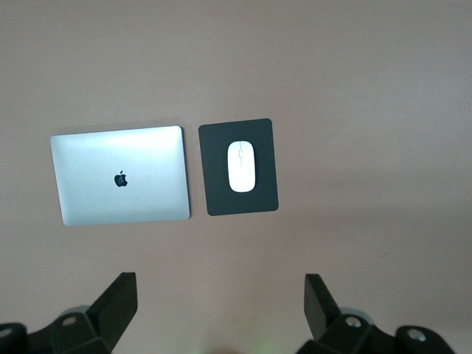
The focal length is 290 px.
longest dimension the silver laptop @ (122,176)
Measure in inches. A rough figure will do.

around 12 in

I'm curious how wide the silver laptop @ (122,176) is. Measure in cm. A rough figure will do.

Looks like 21 cm.

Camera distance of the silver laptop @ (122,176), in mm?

Roughly 648 mm.

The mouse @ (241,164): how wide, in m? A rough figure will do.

About 0.06 m across.

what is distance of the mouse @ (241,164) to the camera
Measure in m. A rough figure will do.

Roughly 0.64 m from the viewpoint.

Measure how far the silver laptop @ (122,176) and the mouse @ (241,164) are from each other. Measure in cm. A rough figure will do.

My estimate is 27 cm.

